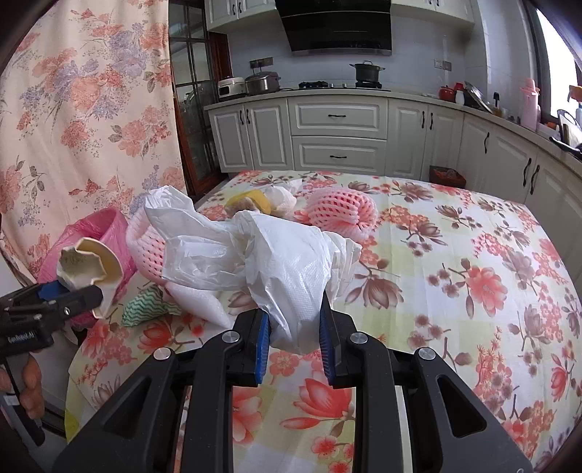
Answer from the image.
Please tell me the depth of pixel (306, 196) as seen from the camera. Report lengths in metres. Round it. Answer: 0.43m
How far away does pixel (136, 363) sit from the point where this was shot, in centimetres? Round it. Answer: 19cm
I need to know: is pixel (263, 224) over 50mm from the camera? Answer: Yes
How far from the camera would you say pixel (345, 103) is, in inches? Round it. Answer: 53in
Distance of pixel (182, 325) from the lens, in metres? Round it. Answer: 0.23m
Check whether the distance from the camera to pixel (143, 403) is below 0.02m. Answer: No
